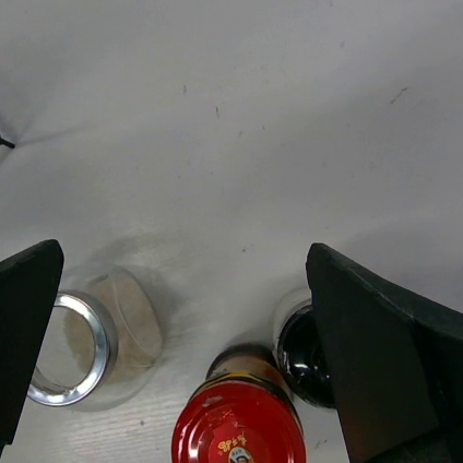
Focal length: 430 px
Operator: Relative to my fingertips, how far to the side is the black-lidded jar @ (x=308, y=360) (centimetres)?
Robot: 6.4 cm right
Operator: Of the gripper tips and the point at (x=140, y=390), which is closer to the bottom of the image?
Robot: the point at (x=140, y=390)
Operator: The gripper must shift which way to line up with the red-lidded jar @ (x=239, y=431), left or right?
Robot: right
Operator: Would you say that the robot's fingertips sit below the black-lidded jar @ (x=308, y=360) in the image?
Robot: no
